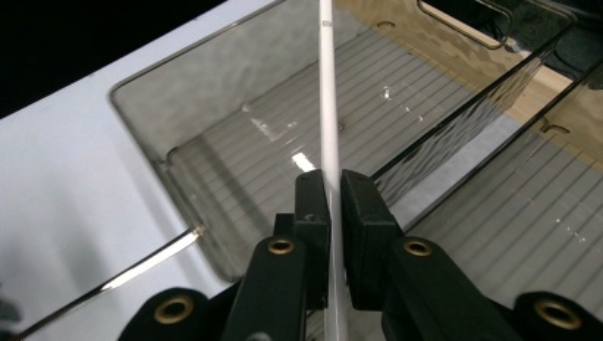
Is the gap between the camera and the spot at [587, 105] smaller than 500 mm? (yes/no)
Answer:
Yes
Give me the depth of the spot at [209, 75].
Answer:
About 9.5 in
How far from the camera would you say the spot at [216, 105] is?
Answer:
About 10.5 in
